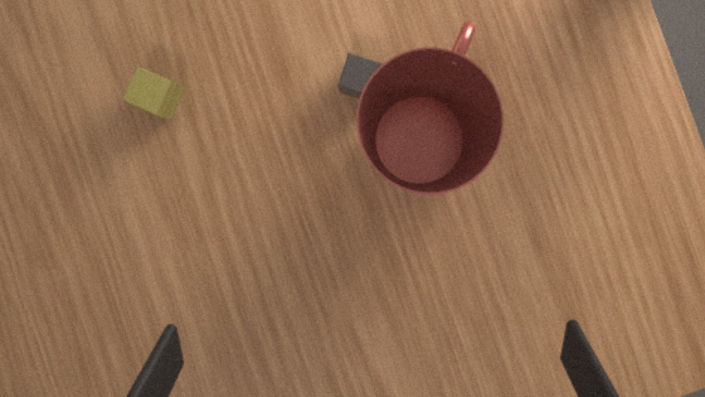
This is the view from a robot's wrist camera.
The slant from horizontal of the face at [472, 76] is 89°.
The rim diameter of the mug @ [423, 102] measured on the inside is 95 mm.
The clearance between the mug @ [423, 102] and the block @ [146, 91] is 170 mm.
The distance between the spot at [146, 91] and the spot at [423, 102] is 235 mm.
